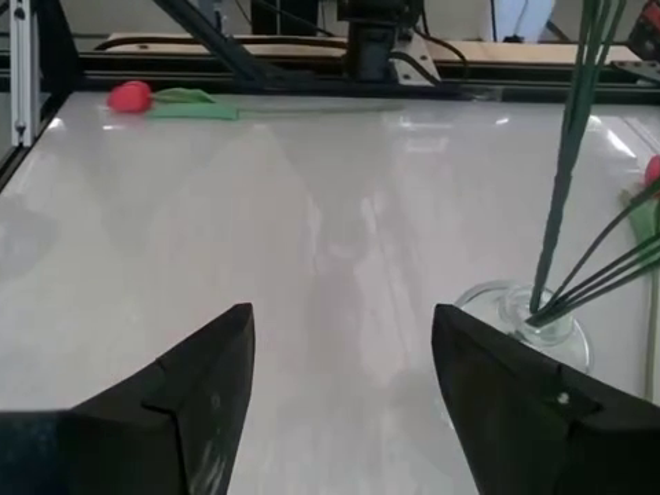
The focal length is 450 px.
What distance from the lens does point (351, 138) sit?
48.4 cm

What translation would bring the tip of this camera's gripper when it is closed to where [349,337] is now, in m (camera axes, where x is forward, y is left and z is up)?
(0.206, -0.010, -0.045)

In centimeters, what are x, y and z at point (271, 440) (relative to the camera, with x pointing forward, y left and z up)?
(26.2, 3.5, -11.5)

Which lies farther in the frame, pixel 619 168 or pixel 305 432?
pixel 619 168

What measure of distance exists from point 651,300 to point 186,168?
0.415 m

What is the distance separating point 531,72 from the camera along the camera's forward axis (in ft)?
1.961

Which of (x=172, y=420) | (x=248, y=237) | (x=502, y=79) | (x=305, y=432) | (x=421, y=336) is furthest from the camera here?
(x=502, y=79)

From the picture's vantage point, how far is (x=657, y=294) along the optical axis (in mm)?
359

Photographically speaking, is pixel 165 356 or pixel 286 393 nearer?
pixel 165 356

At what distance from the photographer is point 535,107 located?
558mm

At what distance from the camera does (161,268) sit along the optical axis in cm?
34.4

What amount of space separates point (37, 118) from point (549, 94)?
0.591 metres

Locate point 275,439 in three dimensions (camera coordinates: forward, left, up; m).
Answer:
(0.263, 0.033, -0.115)

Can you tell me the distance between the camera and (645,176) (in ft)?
1.469

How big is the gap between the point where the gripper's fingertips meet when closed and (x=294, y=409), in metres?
0.188

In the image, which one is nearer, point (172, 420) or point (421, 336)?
point (172, 420)

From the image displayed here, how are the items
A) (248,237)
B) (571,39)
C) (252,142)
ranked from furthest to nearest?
(571,39)
(252,142)
(248,237)

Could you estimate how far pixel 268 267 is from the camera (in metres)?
0.353

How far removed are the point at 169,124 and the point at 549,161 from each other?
408 millimetres

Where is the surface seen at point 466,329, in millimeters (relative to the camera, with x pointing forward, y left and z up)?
(91, -27, -17)

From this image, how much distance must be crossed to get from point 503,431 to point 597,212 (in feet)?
1.370

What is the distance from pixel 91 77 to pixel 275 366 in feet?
1.390

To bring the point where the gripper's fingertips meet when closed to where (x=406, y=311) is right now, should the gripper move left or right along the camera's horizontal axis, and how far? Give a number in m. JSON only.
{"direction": "right", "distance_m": 0.052}

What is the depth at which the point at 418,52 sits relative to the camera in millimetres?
581

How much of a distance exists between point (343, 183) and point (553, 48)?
0.463 m

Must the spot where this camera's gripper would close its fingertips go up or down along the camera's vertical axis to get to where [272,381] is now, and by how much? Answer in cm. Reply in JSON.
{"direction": "down", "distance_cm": 6.9}

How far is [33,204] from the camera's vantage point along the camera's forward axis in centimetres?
38.2
